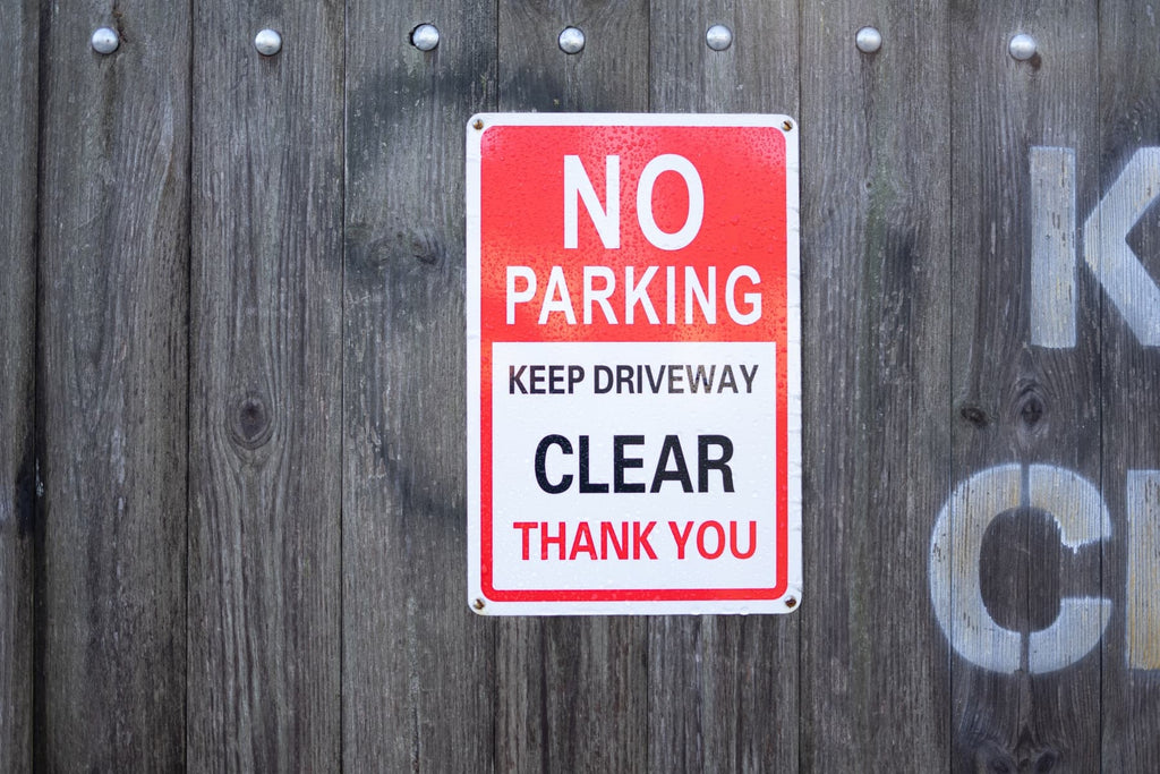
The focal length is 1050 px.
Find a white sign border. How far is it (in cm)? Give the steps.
Position in the image: (792, 367)
Opposite edges: (629, 112), (639, 614)
Span in the image = √((639 − 629)² + (614 − 112)²) = 502 px
Real span ≈ 30.5 cm
Depth = focal length × real span ÷ span in the image = 1050 × 30.5 ÷ 502 = 63.8 cm
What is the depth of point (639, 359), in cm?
63.6
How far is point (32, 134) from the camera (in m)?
0.64
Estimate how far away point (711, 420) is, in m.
0.64
